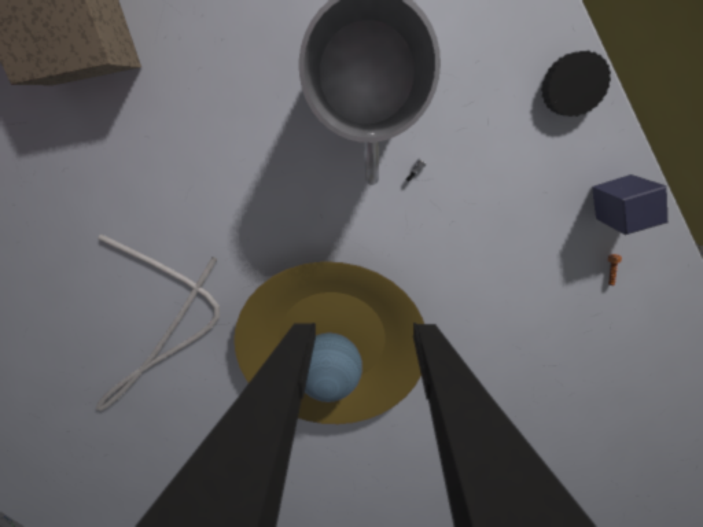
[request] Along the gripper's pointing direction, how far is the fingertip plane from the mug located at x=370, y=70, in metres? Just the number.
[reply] 0.231
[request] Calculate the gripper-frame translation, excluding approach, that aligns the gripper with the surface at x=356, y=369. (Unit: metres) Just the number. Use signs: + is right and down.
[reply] (-0.006, 0.155)
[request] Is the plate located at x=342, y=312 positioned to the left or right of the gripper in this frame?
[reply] left
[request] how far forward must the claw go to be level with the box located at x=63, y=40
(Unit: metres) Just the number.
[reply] 0.185
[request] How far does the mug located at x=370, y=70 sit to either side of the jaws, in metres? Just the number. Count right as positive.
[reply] 0.004
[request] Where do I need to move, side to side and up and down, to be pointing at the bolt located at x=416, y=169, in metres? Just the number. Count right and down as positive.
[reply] (0.046, -0.028)
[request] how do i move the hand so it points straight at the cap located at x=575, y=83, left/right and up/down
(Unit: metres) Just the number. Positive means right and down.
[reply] (0.167, -0.097)
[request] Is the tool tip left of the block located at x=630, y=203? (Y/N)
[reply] Y
